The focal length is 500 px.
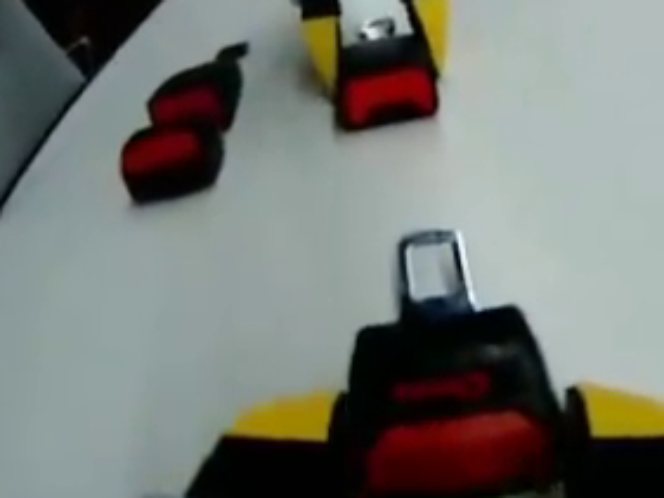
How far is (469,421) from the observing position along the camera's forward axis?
0.10 m

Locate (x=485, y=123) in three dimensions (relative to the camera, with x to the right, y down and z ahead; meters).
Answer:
(0.074, -0.061, 0.228)

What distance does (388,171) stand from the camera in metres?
0.22

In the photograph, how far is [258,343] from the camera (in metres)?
0.17

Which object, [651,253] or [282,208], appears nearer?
[651,253]

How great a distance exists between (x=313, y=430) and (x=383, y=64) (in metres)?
0.19

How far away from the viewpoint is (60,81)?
0.43 meters

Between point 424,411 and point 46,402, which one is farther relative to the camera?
point 46,402

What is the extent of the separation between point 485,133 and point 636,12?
0.21m

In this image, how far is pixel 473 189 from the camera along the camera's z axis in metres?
0.20

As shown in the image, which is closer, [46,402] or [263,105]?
[46,402]

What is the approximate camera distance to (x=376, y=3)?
16.05 inches

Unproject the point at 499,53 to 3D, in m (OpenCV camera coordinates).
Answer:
(0.103, -0.123, 0.283)

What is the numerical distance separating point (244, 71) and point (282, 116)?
97mm

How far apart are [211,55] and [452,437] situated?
39.3 centimetres

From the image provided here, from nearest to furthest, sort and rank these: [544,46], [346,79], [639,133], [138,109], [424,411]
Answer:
[424,411]
[639,133]
[346,79]
[544,46]
[138,109]

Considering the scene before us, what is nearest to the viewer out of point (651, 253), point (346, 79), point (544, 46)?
point (651, 253)

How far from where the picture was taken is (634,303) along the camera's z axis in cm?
13.6

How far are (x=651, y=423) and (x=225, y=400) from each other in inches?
4.84

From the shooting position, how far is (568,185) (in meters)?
0.18

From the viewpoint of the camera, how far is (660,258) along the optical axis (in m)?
0.14

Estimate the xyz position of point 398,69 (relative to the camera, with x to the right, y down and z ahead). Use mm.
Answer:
(30, -86, 226)

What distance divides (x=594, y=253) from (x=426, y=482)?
10.3 cm
